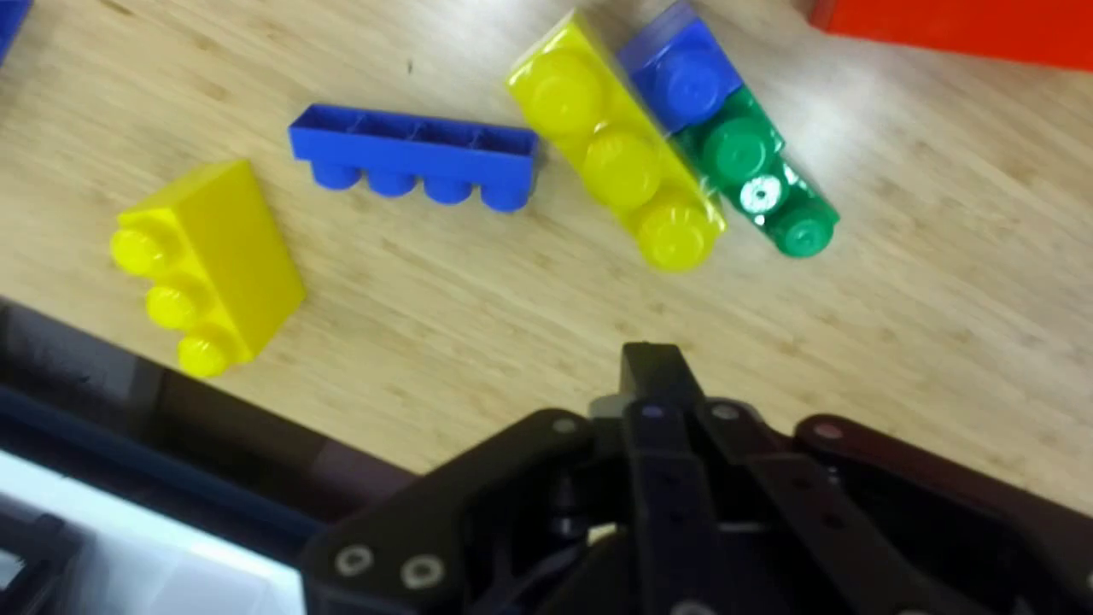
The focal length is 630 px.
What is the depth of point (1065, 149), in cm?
31.3
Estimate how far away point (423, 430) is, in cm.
50.2
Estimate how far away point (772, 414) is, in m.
0.433
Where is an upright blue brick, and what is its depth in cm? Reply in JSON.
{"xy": [682, 72], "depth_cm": 22.1}
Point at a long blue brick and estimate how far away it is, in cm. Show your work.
Location: (419, 154)
Opposite edges: (290, 142), (534, 173)
Size in pixels = √((534 - 290)² + (173 - 142)²) = 246 px
True size ≈ 13.1 cm
Distance from the camera = focal length × true size / size in pixels = 630 × 13.1 / 246 = 33.5 cm
